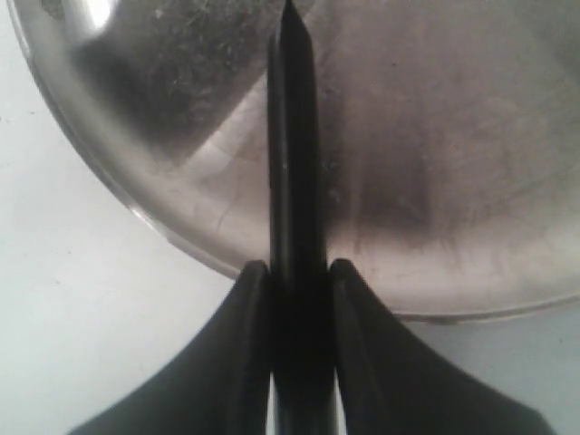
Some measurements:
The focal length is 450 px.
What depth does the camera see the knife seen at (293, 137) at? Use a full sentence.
The estimated depth of the knife seen at (293, 137) from the camera is 105 millimetres.
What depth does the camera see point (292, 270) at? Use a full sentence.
The estimated depth of point (292, 270) from the camera is 101 millimetres.
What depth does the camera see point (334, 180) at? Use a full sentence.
The estimated depth of point (334, 180) from the camera is 118 millimetres.
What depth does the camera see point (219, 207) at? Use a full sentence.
The estimated depth of point (219, 207) from the camera is 124 millimetres.
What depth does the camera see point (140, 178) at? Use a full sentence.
The estimated depth of point (140, 178) from the camera is 129 millimetres.
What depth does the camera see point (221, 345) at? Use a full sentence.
The estimated depth of point (221, 345) from the camera is 75 millimetres.
